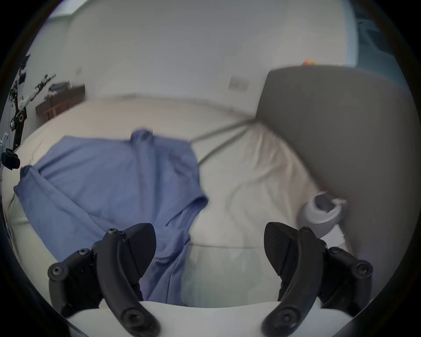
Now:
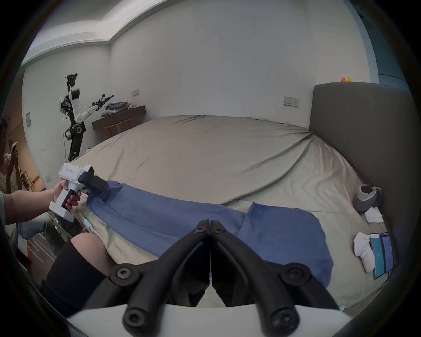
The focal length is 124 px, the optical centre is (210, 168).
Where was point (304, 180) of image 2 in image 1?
[211, 181]
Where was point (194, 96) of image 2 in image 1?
[132, 73]
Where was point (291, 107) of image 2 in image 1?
[237, 90]
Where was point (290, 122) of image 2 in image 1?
[234, 107]
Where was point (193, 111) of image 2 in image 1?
[128, 90]
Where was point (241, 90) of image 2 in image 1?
[182, 68]
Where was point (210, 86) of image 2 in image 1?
[149, 63]
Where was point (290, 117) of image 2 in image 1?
[235, 101]
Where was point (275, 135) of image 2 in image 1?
[204, 117]
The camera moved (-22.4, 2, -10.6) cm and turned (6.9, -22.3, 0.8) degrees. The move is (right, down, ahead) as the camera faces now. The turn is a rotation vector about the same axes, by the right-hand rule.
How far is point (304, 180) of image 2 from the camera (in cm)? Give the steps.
In image 1: (211, 181)
Lens distortion: too large to triangulate
Depth ≈ 36.0 cm
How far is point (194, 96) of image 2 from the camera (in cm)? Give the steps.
In image 1: (132, 73)
Lens distortion: too large to triangulate
Depth ≈ 133.8 cm
